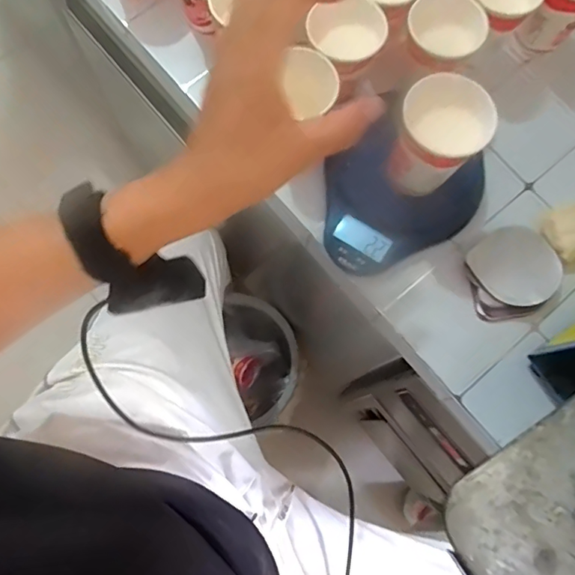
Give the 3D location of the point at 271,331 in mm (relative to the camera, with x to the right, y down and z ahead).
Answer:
(-31, 85, 978)

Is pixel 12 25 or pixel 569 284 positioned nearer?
pixel 569 284

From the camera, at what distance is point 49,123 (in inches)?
65.42

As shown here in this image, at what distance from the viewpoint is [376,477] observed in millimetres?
1162

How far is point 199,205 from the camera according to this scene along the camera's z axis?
0.298 metres

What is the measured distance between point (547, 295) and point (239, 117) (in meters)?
0.321

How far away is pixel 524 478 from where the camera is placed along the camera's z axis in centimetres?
30.1

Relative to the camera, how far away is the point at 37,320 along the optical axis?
0.348 meters

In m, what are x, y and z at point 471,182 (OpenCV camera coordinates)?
(0.169, -0.097, 0.465)

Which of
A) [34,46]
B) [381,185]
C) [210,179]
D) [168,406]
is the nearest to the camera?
[210,179]

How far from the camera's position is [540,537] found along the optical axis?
0.293 m

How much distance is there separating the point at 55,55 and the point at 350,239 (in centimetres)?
144.6

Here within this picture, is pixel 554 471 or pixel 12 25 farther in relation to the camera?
pixel 12 25

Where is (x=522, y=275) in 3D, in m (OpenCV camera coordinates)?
(0.210, -0.010, 0.450)

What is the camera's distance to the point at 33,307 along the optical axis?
339mm

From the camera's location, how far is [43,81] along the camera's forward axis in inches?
61.53

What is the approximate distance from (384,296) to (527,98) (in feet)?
0.881

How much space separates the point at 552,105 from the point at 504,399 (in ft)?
1.018

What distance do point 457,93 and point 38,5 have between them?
5.092ft

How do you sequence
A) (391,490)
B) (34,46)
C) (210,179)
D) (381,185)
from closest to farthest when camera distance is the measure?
(210,179), (381,185), (391,490), (34,46)

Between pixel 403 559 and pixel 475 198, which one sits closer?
pixel 475 198

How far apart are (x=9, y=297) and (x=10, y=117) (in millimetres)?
1559

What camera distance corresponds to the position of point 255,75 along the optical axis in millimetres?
269
